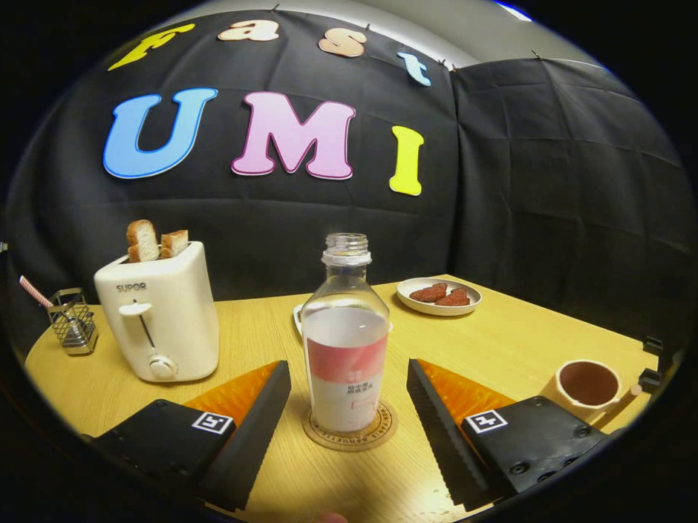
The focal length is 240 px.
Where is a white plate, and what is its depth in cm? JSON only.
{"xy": [439, 304], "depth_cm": 48.3}
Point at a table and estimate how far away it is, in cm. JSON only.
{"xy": [511, 344], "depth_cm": 34.3}
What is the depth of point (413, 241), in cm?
87.4
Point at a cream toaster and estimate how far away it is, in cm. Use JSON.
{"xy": [161, 319], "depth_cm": 17.0}
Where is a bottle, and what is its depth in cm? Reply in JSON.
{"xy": [345, 337], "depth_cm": 13.8}
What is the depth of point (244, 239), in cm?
53.1
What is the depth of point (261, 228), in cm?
55.0
